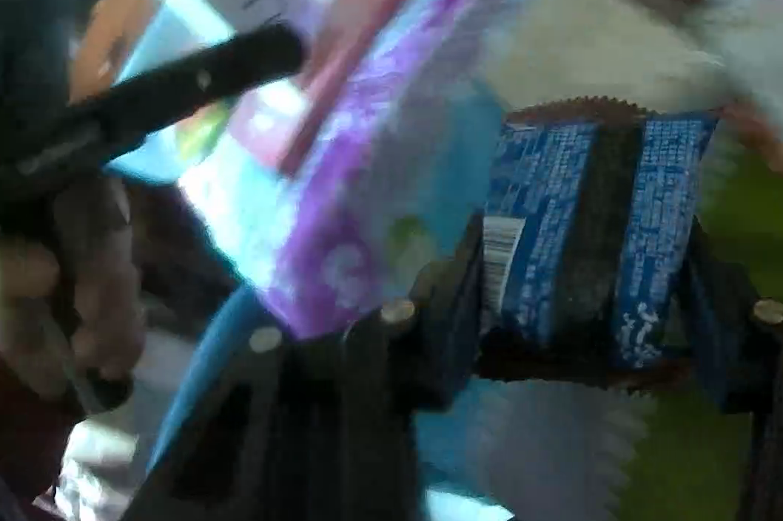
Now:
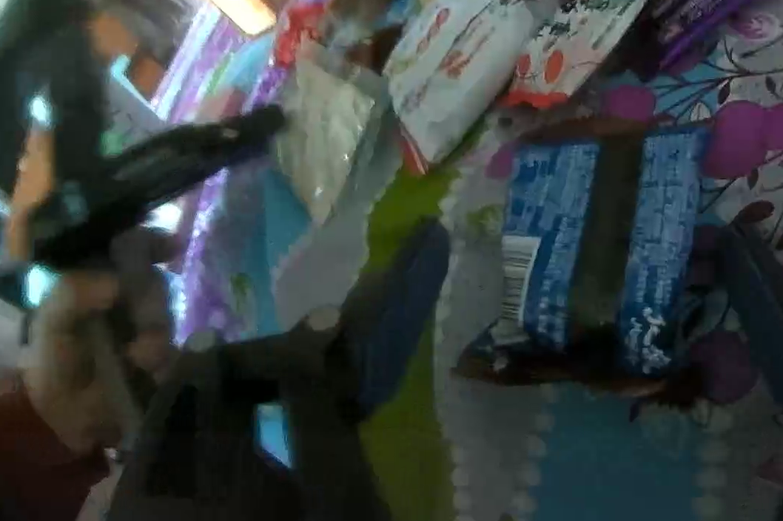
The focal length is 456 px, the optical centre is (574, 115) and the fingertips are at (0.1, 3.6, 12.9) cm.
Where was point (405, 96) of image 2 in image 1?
[751, 62]
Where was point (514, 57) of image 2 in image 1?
out of view
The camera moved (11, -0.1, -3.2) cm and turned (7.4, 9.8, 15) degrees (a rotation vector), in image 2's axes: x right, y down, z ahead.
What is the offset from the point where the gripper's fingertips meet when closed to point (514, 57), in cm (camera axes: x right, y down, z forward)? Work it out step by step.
In image 1: out of view, so can't triangulate
Estimated depth ≈ 17.5 cm
Right of the camera = (x - centre x) * depth / focal length = (514 - 574) * 17.5 / 456 = -2.3 cm
Down from the camera = (y - centre y) * depth / focal length = (57 - 115) * 17.5 / 456 = -2.2 cm
Offset = (right, down, depth) - fingertips = (-2.3, -2.2, 17.5) - (0.1, 3.6, 12.9) = (-2.4, -5.8, 4.6) cm
Would the fingertips close on that exact spot? no
